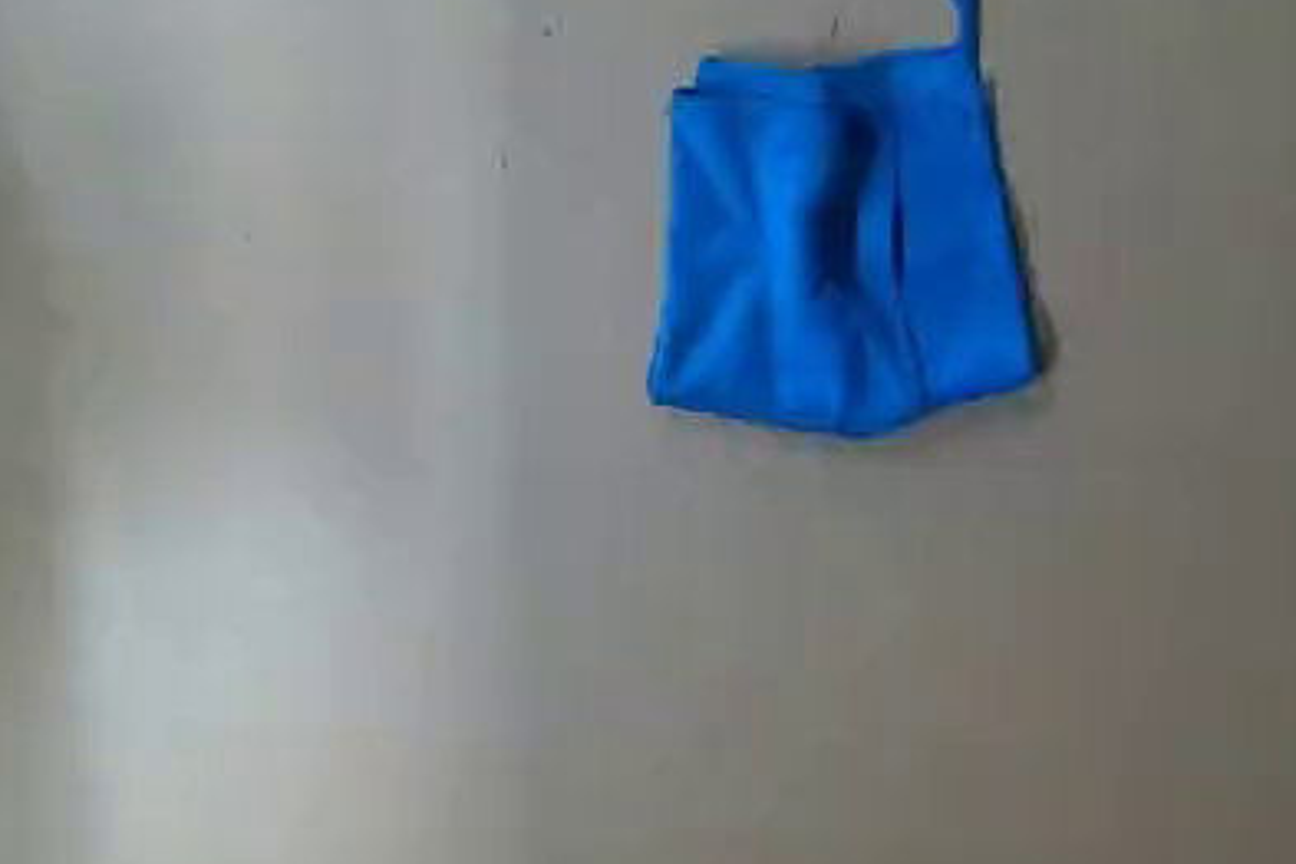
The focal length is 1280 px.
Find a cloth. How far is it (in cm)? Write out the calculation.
Pixel: (845, 281)
Edges: (672, 218), (998, 168)
Apparent size = √((998 − 672)² + (218 − 168)²) = 330 px
Physical size ≈ 13.7 cm
Depth = focal length × physical size / apparent size = 1280 × 13.7 / 330 = 53.1 cm
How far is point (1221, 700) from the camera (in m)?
0.594
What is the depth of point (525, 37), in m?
0.521
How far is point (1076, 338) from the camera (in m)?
0.553
